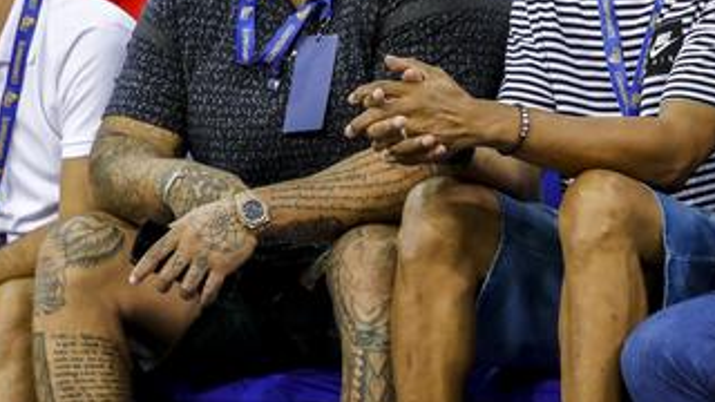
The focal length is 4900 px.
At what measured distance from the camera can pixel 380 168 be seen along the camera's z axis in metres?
9.52

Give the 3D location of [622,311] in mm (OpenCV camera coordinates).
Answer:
(468, 196, 8661)

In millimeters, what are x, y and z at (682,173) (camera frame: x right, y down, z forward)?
(604, -52, 9084)

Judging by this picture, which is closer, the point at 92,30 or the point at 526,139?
the point at 526,139

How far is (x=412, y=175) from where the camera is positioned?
9492 mm

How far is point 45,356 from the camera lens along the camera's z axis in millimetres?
9684

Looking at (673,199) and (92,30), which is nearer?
(673,199)

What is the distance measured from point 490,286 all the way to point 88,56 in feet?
6.38

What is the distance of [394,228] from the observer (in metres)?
9.46

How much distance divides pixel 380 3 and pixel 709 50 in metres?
0.96

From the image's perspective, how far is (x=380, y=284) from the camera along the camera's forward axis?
921 cm

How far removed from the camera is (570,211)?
871cm

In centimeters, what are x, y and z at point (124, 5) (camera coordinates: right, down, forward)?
(-60, -50, 1254)

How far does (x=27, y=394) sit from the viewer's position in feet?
32.7

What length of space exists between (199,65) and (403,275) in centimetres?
143

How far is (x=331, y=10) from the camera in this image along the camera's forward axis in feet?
33.1

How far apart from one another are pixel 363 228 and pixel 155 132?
3.11 ft

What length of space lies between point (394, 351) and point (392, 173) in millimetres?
558

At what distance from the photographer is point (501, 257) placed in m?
9.13

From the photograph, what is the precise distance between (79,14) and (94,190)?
0.92 metres
